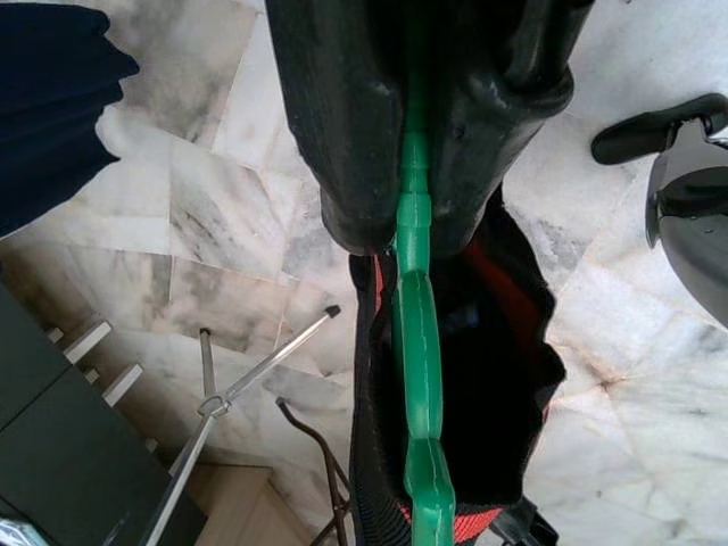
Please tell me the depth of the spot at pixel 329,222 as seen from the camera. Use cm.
8.3 centimetres

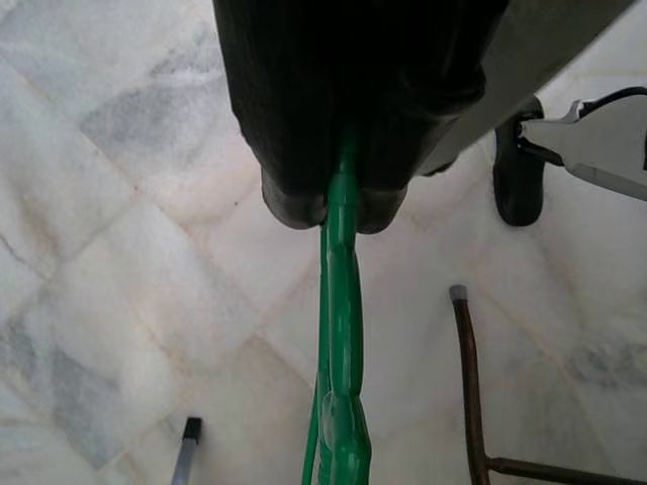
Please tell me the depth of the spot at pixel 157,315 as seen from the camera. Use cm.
61.1 centimetres

